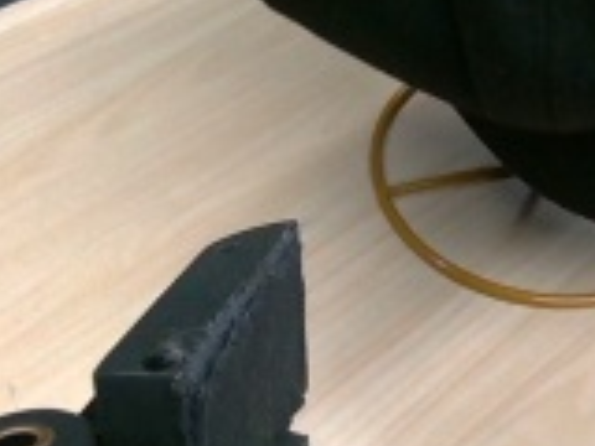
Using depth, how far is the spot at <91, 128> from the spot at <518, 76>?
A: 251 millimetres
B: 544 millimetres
A
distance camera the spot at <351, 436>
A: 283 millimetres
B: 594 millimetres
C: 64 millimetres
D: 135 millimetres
A
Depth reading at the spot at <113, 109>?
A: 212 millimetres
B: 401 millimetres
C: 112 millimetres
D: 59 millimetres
B
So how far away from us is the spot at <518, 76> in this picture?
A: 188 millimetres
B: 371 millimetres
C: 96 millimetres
A
